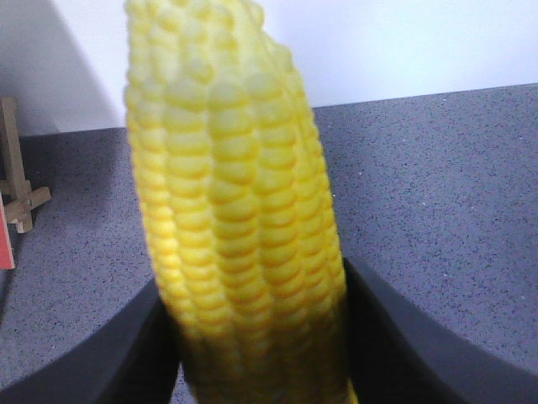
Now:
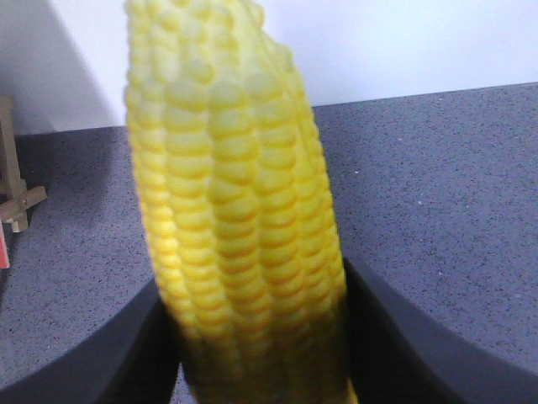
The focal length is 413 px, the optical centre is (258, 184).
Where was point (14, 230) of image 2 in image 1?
[19, 230]
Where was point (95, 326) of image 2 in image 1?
[99, 326]
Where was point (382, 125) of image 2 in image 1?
[386, 126]
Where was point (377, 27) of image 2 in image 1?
[382, 28]
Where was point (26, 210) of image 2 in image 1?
[30, 211]
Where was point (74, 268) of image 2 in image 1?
[78, 268]
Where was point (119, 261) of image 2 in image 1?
[123, 262]
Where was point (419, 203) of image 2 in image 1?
[424, 204]
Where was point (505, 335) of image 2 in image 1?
[510, 337]
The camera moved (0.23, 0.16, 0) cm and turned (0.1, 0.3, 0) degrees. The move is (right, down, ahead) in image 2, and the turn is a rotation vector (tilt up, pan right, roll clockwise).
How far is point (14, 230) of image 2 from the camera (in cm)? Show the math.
In image 1: (19, 230)
Lens distortion: small
Corrected for the turn = (19, 230) rotated by (-0.1, -0.3, 0) degrees = (16, 231)
Parallax in x = 16 - 14 = 2 px, too small to triangulate
Estimated depth ≈ 51.8 cm
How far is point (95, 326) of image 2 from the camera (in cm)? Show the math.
In image 1: (99, 326)
Lens distortion: small
Corrected for the turn = (99, 326) rotated by (-0.1, -0.3, 0) degrees = (96, 327)
Parallax in x = 96 - 95 = 1 px, too small to triangulate
Estimated depth ≈ 45.2 cm
